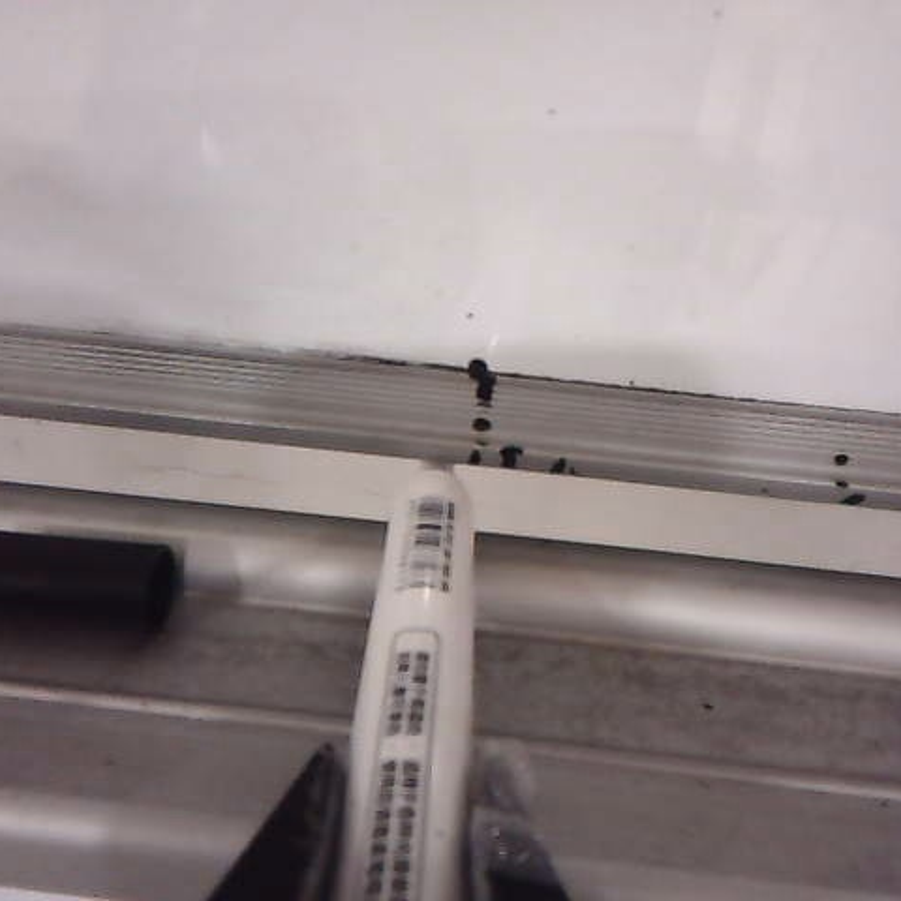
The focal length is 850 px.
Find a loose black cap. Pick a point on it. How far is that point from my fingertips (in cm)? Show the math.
Where the fingertips would meet: pixel (400, 780), depth: about 9.6 cm
Loose black cap: pixel (66, 580), depth: about 14.0 cm
Ahead = object depth - fingertip depth = 14.0 - 9.6 = 4.4 cm
Right of the fingertips: about -5.9 cm
Down from the fingertips: about -1.5 cm
Distance = sqrt(ahead^2 + right^2 + down^2) = sqrt(4.4^2 + (-5.9)^2 + (-1.5)^2) = 7.5 cm
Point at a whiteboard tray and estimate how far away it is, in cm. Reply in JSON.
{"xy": [770, 641], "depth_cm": 15.1}
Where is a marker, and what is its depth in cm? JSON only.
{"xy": [415, 697], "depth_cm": 10.8}
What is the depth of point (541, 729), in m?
0.13
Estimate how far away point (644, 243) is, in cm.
13.3
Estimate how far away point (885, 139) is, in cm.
12.1
